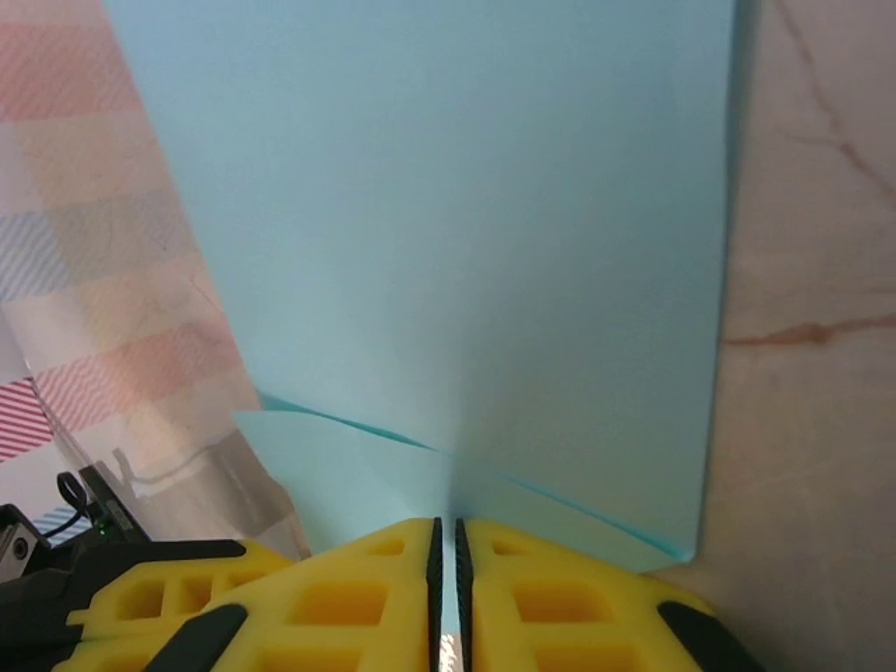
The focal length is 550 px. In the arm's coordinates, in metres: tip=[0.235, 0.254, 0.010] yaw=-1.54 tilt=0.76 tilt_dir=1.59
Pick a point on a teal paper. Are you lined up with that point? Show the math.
Teal paper: pixel (455, 203)
Where the gripper would land if it went straight down: (463, 534)
Gap right in the picture ~ 0.001 m
Gap up in the picture ~ 0.057 m
Picture right, in the arm's axes = (cos(yaw), sin(yaw)) = (cos(-1.54), sin(-1.54)) = (0.031, -1.000)
Picture up, in the arm's axes = (-sin(yaw), cos(yaw)) = (1.000, 0.031)
Move = gap right * picture right + gap up * picture up = 0.001 * (0.031, -1.000) + 0.057 * (1.000, 0.031) = (0.057, 0.001) m
Goal = tip + move = (0.235, 0.254) + (0.057, 0.001) = (0.292, 0.255) m
Distance to move = sqrt(0.057**2 + 0.001**2) = 0.057 m
Lined up (within 0.02 m)? 0.057 >= 0.02, so no
